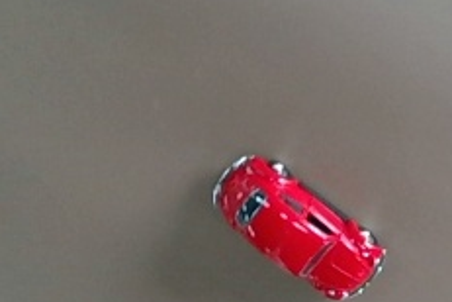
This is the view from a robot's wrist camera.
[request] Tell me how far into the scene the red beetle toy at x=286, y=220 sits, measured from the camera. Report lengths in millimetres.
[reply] 439 millimetres.
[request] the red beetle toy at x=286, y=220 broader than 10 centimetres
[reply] No.
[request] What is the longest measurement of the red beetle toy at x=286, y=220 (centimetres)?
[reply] 11.0 centimetres.
